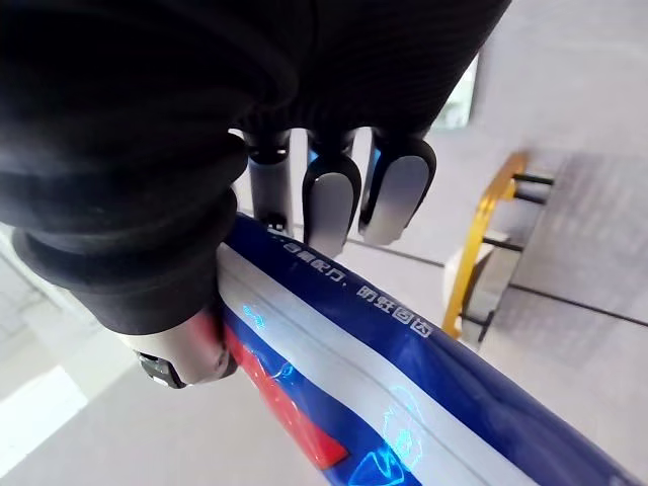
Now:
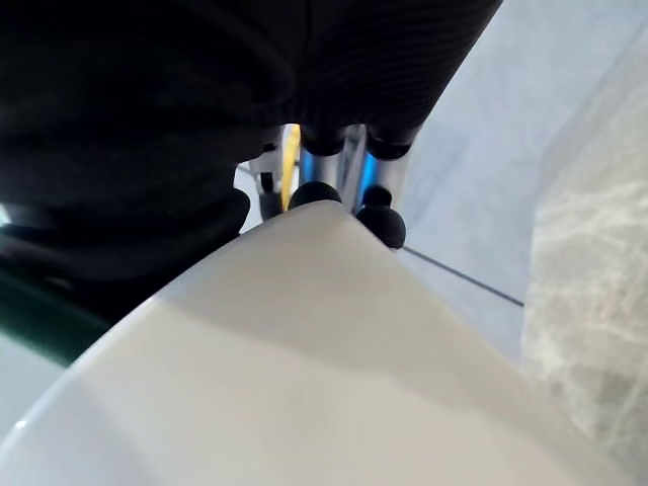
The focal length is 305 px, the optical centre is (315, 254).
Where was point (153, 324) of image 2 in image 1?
out of view
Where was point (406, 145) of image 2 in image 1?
on the gripper
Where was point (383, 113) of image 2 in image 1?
on the gripper
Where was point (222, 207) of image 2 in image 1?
on the gripper
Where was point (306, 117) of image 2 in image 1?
on the gripper
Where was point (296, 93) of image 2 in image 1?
on the gripper
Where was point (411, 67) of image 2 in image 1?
on the gripper
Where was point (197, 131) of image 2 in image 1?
on the gripper
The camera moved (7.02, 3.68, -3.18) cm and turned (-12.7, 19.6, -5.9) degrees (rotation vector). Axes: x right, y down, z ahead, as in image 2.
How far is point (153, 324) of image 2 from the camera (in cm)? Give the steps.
In image 1: out of view, so can't triangulate
Depth: about 5.9 cm
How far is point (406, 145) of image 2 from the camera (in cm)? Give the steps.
In image 1: it moves with the camera, so can't triangulate
Depth: about 10.4 cm
